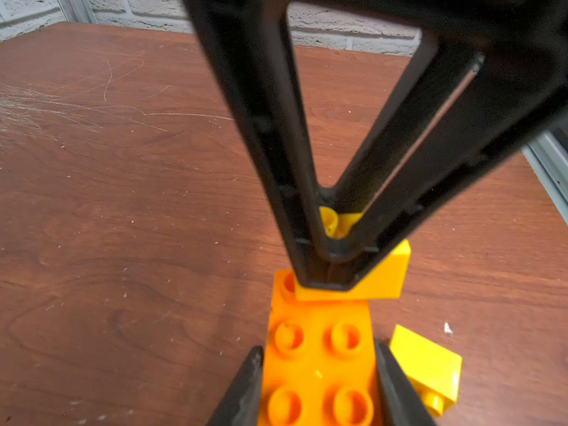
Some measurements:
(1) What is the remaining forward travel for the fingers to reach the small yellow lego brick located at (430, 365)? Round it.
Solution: 2cm
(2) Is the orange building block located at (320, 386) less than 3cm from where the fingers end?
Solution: yes
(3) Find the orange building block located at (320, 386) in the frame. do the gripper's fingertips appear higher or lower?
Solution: higher
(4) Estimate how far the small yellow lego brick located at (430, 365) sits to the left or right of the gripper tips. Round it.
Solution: right 5cm
